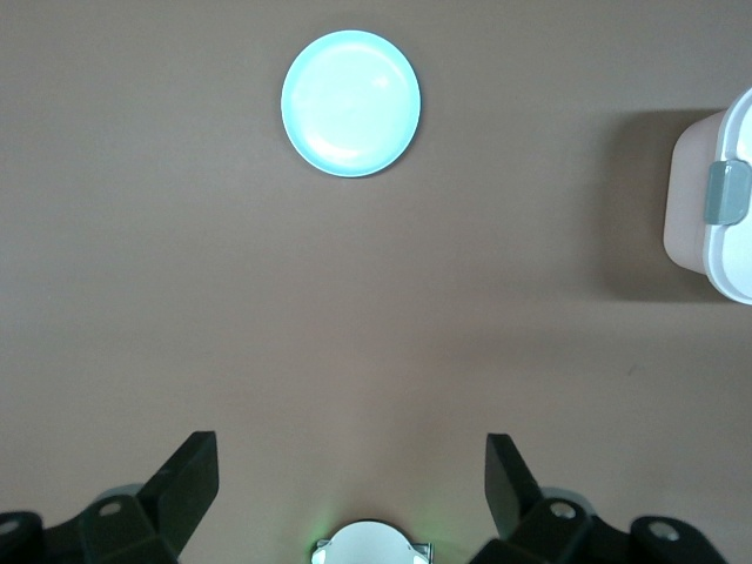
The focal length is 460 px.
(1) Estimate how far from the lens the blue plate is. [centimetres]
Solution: 60.9
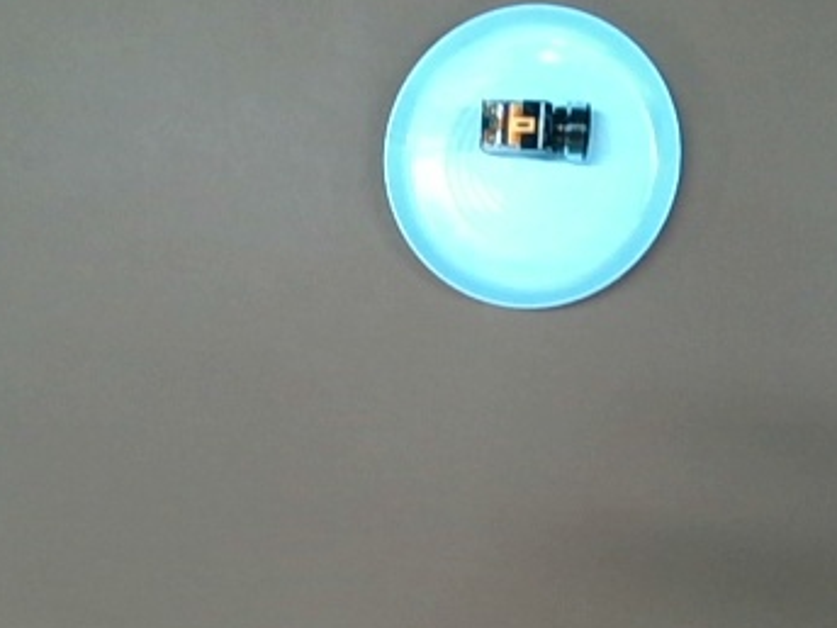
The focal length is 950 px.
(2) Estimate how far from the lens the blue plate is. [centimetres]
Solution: 61.1
